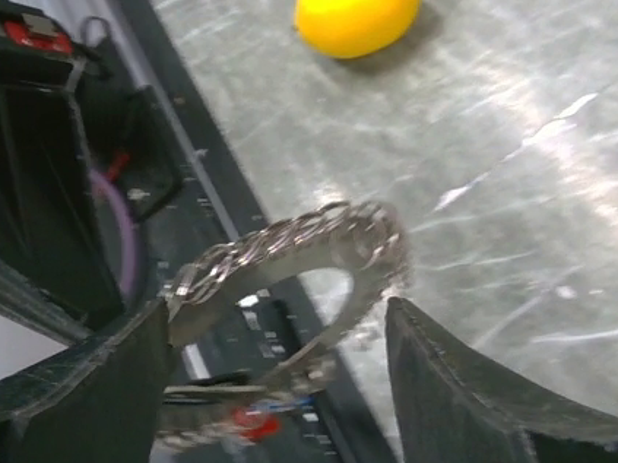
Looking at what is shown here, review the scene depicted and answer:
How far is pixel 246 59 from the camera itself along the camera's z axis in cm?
47.1

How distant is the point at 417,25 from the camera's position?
1.314 feet

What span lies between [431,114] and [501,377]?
0.309 meters

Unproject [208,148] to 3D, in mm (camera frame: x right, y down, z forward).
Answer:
(-83, -68, 472)

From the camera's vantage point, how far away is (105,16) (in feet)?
1.879

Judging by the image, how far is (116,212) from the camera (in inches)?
18.90

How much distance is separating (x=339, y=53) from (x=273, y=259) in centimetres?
25.5

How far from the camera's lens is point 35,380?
90 mm

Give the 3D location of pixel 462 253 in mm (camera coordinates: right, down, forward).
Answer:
(93, 13, 351)

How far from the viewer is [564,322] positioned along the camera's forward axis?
31.6 centimetres

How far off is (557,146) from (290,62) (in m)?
0.211

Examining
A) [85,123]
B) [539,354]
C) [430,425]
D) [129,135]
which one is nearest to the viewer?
[430,425]

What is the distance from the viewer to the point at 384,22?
14.50 inches

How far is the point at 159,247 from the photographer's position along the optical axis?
46.6 centimetres

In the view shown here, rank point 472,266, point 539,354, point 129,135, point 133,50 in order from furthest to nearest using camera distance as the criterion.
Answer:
point 133,50 > point 129,135 > point 472,266 > point 539,354

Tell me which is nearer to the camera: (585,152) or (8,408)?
(8,408)

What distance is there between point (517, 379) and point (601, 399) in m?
0.247

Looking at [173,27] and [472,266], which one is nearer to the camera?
[472,266]

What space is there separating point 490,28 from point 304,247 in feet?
0.868

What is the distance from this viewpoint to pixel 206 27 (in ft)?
1.645

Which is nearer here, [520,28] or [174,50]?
[520,28]

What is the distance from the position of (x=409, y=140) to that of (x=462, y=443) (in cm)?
31.9

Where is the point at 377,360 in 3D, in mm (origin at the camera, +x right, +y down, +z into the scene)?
(43, 81, 363)
